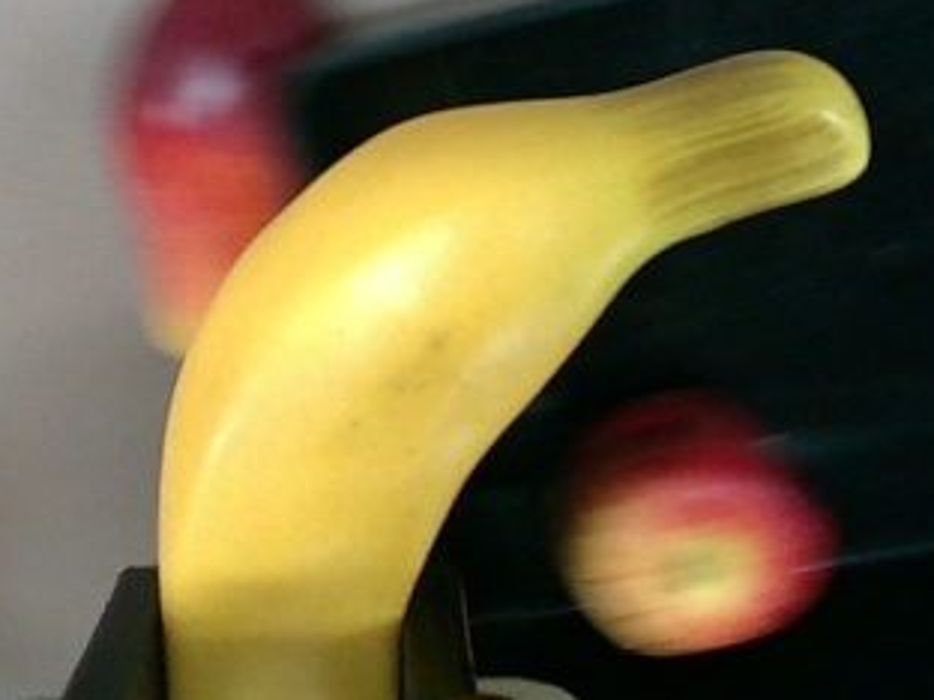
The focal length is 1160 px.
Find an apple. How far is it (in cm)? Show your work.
Location: (696, 539)
Edges: (599, 420), (760, 636)
Apparent span = √((760 - 599)² + (636 - 420)²) = 269 px
Actual span ≈ 7.7 cm
Depth = focal length · actual span / apparent span = 1160 · 7.7 / 269 = 33.2 cm
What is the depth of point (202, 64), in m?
0.303
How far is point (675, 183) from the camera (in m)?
0.140
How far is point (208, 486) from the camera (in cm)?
14.6
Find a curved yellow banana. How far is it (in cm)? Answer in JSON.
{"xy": [408, 303], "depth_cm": 13.9}
